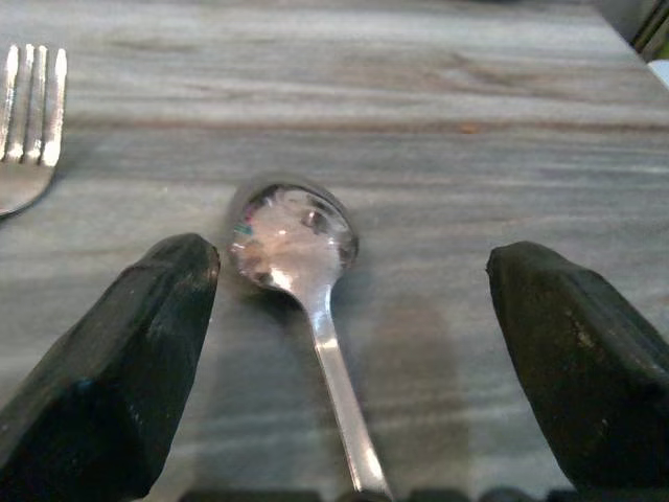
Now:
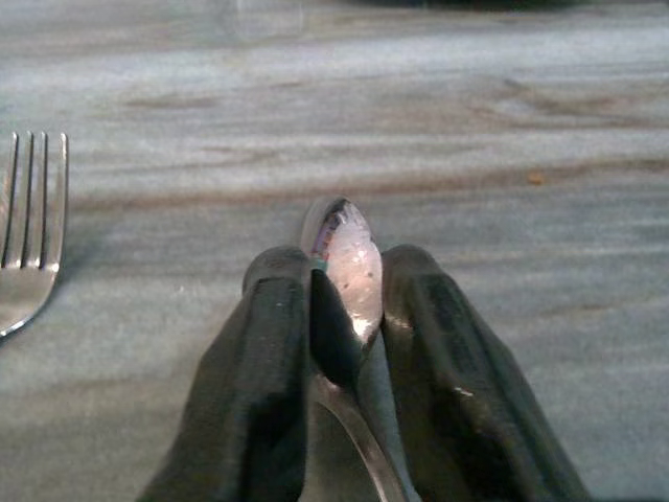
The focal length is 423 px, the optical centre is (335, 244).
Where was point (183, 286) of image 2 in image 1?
[167, 187]
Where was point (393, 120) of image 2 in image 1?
[354, 77]
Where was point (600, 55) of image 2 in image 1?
[533, 42]
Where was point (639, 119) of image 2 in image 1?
[556, 92]
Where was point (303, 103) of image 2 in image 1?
[276, 56]
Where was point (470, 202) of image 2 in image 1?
[413, 142]
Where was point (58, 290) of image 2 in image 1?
[54, 184]
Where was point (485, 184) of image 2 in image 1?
[426, 130]
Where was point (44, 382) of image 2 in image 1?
[44, 250]
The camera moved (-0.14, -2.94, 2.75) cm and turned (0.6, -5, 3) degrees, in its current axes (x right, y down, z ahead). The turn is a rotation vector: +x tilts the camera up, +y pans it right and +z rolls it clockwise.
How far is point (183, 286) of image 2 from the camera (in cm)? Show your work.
Match in image 1: (167, 187)
Lens distortion: small
Corrected for the turn = (167, 187) rotated by (-0.6, 5, -3) degrees = (206, 201)
Parallax in y = 201 - 286 = -85 px
Pixels from centre = 201 - 244 = -43 px
Depth = (focal length * move down - pixels from centre * move ahead) / parallax = (423 * (-2.94) - (-43) * 2.75) / (-85) = (-1243.62 - (-118.25)) / (-85) = -1125.37 / (-85) = 13.2 cm
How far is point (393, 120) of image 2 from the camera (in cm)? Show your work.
Match in image 1: (354, 77)
Lens distortion: small
Corrected for the turn = (354, 77) rotated by (-0.6, 5, -3) degrees = (382, 79)
Parallax in y = 79 - 120 = -41 px
Pixels from centre = 79 - 244 = -165 px
Depth = (focal length * move down - pixels from centre * move ahead) / parallax = (423 * (-2.94) - (-165) * 2.75) / (-41) = (-1243.62 - (-453.75)) / (-41) = -789.87 / (-41) = 19.3 cm
